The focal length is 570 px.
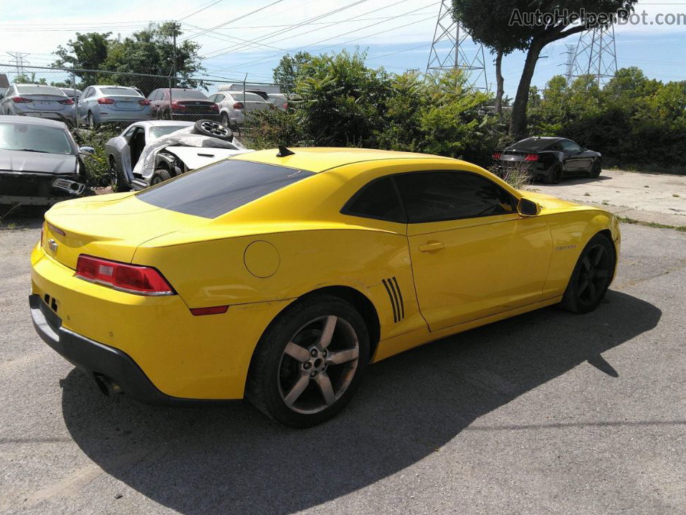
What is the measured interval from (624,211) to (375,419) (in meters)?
9.57

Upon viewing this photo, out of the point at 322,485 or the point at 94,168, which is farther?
the point at 94,168

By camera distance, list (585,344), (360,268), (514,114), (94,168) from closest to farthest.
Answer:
(360,268) → (585,344) → (94,168) → (514,114)

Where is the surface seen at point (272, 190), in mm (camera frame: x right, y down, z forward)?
(-401, -383, 3268)

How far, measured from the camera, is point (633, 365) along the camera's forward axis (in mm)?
4130

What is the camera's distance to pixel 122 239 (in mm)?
2817

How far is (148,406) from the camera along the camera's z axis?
11.1 feet

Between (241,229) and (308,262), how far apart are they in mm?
380

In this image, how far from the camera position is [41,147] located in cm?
944

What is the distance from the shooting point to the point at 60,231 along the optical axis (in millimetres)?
3143

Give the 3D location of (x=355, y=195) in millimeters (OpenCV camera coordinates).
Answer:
(77, -370, 3401)

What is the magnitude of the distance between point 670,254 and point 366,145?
22.1 feet

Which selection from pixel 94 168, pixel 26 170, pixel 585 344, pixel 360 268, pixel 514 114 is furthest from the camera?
pixel 514 114

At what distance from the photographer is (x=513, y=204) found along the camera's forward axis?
4226mm

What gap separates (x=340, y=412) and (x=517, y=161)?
44.2 feet

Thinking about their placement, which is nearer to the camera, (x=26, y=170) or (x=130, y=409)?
(x=130, y=409)

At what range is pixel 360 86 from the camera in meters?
13.0

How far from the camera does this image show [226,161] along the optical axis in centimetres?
407

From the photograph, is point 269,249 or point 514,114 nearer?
point 269,249

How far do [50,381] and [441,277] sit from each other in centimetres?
256

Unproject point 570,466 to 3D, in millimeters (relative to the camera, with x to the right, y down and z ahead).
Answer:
(1152, 1059, 2885)

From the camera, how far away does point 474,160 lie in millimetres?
13488

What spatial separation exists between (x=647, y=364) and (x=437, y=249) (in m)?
1.91
